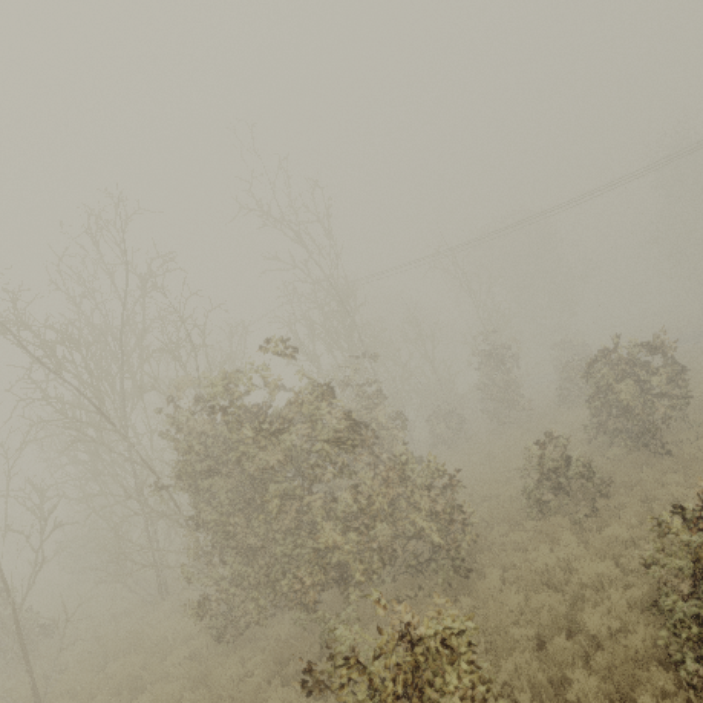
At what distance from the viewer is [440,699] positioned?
536 cm

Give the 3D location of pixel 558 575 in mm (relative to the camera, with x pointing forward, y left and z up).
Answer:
(9602, -3981, -4234)

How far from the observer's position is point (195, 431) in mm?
10937

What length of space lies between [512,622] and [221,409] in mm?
6384

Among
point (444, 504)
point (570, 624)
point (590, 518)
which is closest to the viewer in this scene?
point (570, 624)

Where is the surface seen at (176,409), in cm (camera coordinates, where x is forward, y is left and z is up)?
(1182, 402, -130)

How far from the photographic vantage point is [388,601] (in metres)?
11.1

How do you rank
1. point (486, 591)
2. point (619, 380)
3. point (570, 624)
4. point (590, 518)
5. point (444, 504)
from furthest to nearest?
point (619, 380)
point (444, 504)
point (590, 518)
point (486, 591)
point (570, 624)

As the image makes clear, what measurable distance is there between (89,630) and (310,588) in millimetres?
11212

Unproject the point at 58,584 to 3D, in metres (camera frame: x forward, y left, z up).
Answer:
(25.03, 13.66, -10.80)

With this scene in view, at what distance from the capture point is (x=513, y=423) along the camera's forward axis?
24.4 metres

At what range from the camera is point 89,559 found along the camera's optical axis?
24624mm

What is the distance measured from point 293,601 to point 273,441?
2.97 m

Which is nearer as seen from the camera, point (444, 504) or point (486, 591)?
point (486, 591)

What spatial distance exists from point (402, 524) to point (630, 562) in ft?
15.7

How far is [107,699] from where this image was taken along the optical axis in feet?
39.9

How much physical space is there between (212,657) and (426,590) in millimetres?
4858

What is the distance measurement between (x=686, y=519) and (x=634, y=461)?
7900 mm

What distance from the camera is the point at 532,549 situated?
1139 cm

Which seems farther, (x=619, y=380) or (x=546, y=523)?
(x=619, y=380)

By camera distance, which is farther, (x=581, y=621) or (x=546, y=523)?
(x=546, y=523)
